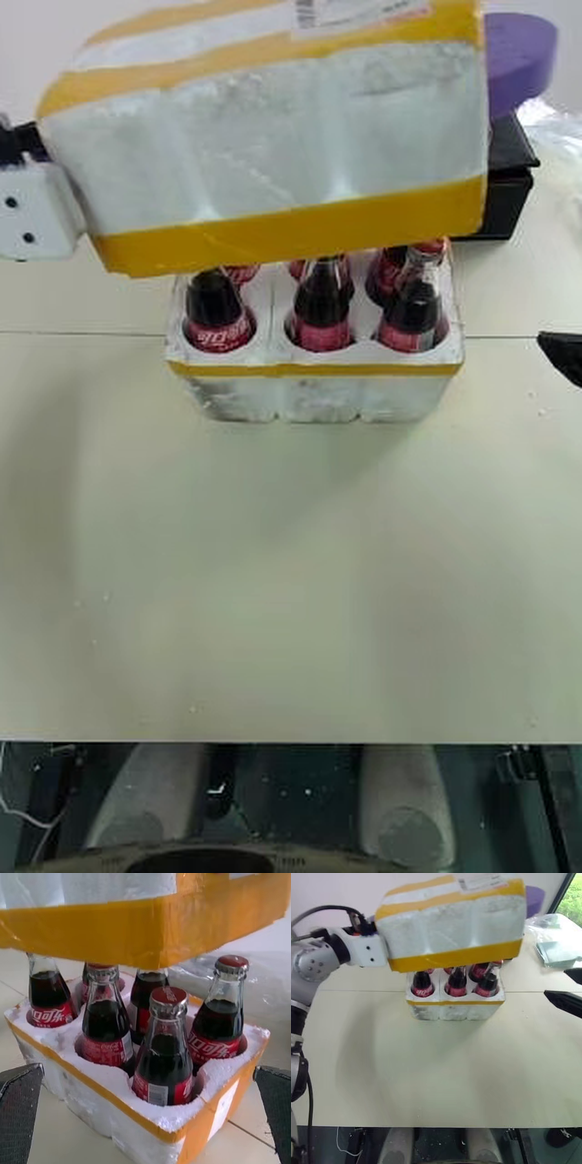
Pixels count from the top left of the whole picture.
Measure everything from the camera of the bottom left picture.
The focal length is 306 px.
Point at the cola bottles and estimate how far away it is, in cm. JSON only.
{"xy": [160, 1057], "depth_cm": 23.7}
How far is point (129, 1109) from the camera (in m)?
0.25
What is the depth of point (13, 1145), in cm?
7.5
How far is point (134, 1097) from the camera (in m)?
0.26
